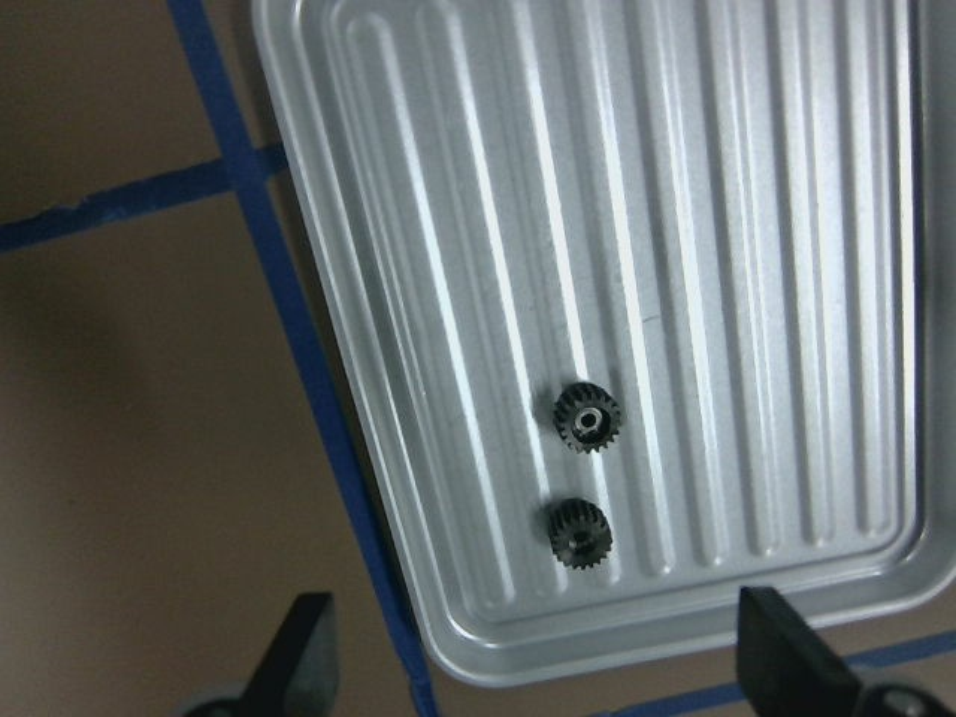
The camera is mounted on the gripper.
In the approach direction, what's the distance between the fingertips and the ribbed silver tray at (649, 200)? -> To be level with the ribbed silver tray at (649, 200), the gripper must still advance 6.9 centimetres.
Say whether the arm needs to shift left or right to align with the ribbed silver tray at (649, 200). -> To grasp the ribbed silver tray at (649, 200), the jaws have to slide right.
